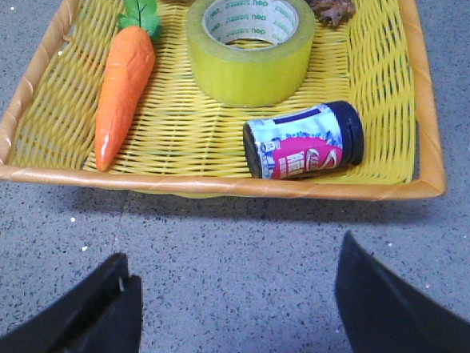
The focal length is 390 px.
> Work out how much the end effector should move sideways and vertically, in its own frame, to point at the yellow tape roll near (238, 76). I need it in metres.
right by 0.004 metres, up by 0.030 metres
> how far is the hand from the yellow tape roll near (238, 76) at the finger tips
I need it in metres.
0.231 metres
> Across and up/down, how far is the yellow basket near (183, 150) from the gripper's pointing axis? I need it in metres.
left by 0.041 metres, down by 0.028 metres
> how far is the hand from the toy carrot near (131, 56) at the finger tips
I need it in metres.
0.275 metres
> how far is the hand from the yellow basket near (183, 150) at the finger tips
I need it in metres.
0.221 metres
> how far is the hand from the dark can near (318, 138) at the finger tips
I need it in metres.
0.175 metres
